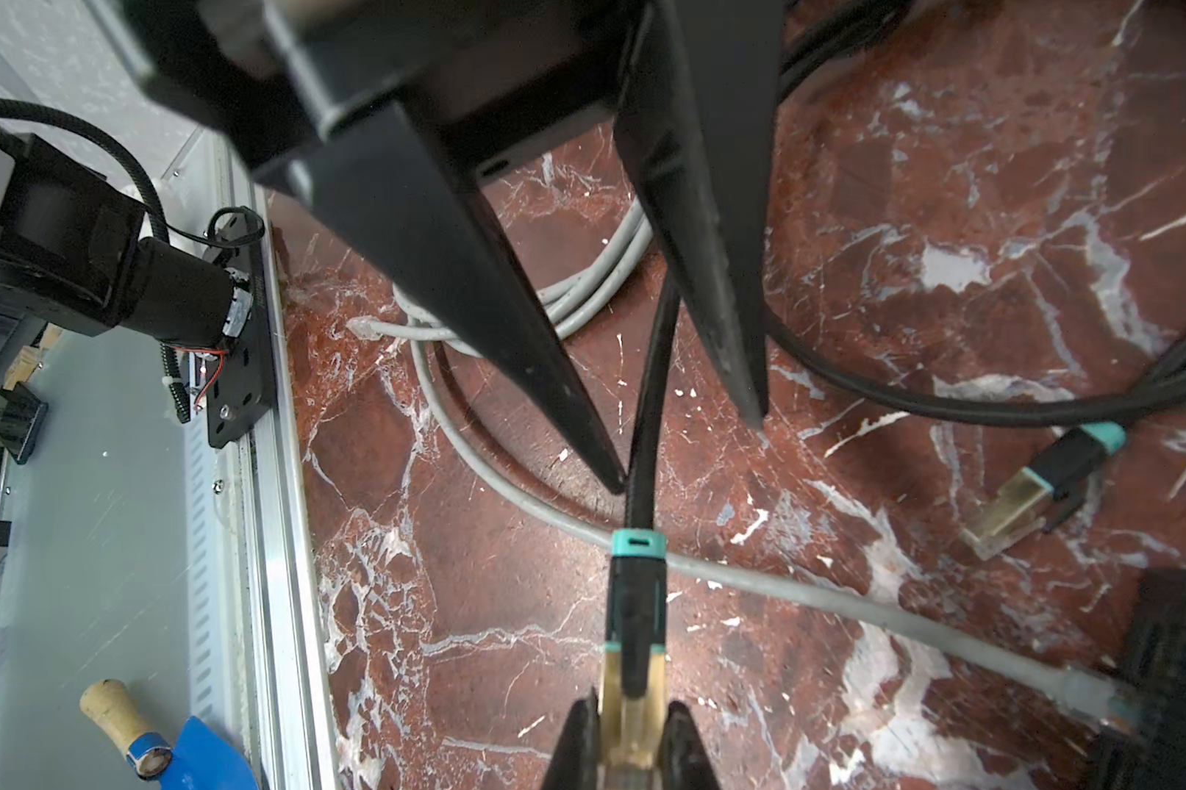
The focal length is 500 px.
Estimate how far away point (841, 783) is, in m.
0.150
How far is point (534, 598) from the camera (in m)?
0.215
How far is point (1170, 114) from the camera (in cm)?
14.5
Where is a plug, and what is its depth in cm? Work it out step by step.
Location: (1040, 497)
Edge pixels: (1026, 466), (1070, 516)
Size in the image = sqrt((1070 - 1026)^2 + (516 - 466)^2) = 67 px
Actual size ≈ 1.8 cm
Depth = focal length * actual size / size in the image = 500 * 1.8 / 67 = 13.4 cm
